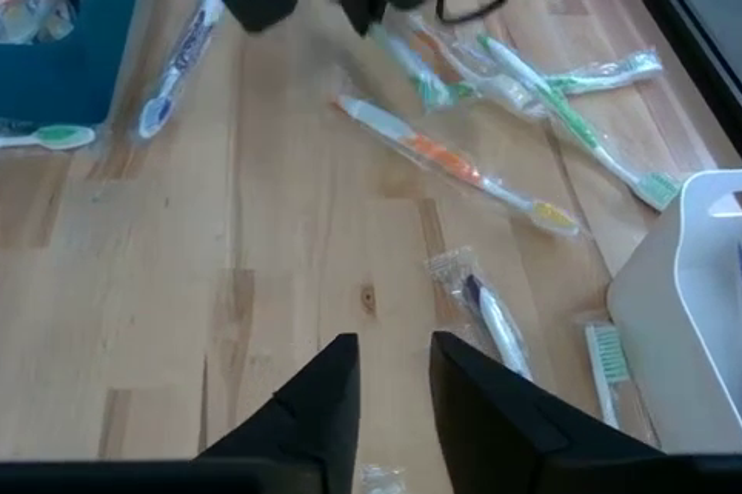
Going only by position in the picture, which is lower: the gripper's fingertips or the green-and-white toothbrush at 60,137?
The gripper's fingertips.
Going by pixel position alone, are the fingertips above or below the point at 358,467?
Above.
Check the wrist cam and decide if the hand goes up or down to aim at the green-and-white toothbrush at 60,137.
Up.
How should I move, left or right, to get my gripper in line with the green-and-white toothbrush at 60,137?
Left.
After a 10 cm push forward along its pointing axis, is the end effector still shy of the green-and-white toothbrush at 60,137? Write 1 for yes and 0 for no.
1
